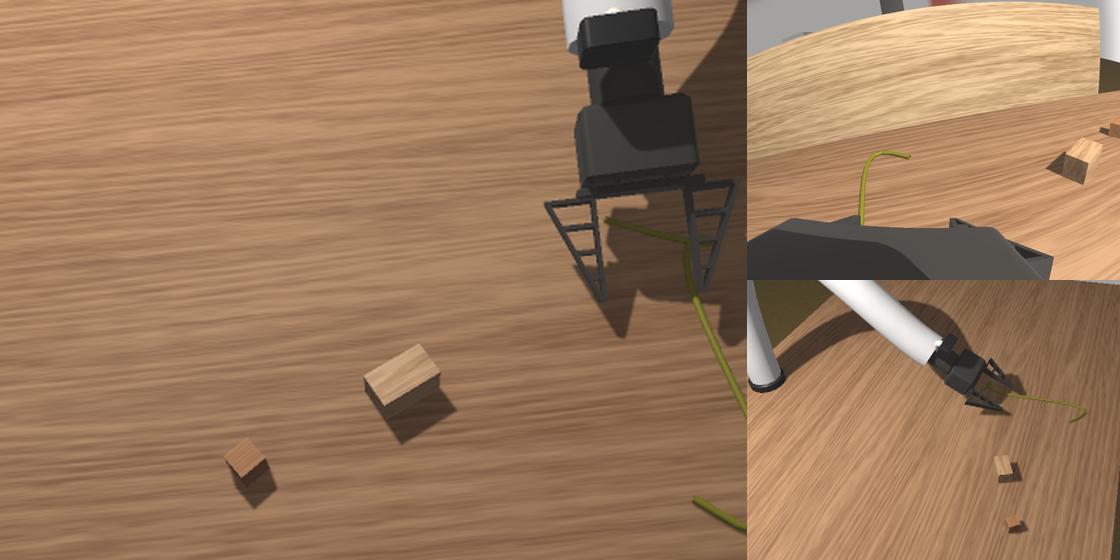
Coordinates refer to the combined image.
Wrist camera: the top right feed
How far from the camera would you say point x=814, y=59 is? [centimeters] Roughly 58.0 cm from the viewpoint.
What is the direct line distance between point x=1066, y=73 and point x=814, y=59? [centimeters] Approximately 82.5 cm.
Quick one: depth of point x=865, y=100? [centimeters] About 65.7 cm from the camera.
